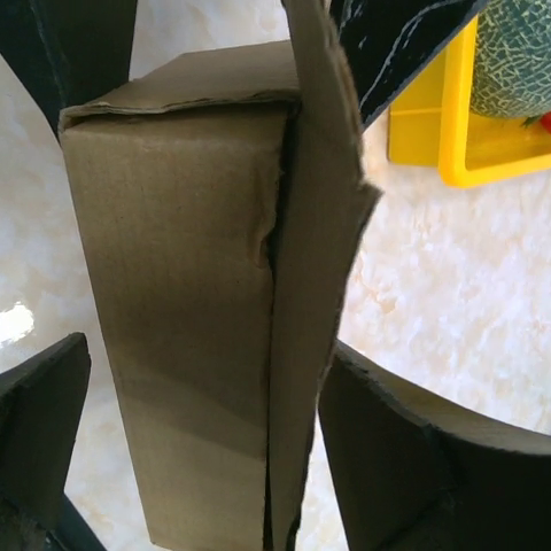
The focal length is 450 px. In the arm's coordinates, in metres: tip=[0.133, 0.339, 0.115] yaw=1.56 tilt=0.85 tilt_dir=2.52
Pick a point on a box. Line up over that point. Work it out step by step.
Box: at (223, 200)
Spot straight below the gripper: (92, 281)
Error right in the picture ≈ -0.027 m, after correcting for the viewing angle (in raw pixels, the point is right of the landing spot)
Error up in the picture ≈ 0.048 m
Picture right, in the arm's axes = (cos(yaw), sin(yaw)) = (cos(1.56), sin(1.56)) = (0.011, 1.000)
Picture up, in the arm's axes = (-sin(yaw), cos(yaw)) = (-1.000, 0.011)
Move = error right * picture right + error up * picture up = -0.027 * (0.011, 1.000) + 0.048 * (-1.000, 0.011) = (-0.048, -0.026) m
New position = tip + move = (0.133, 0.339) + (-0.048, -0.026) = (0.085, 0.313) m
Distance to move = sqrt((-0.048)^2 + (-0.026)^2) = 0.055 m
Lined up already (within 0.02 m)? 0.055 >= 0.02, so no
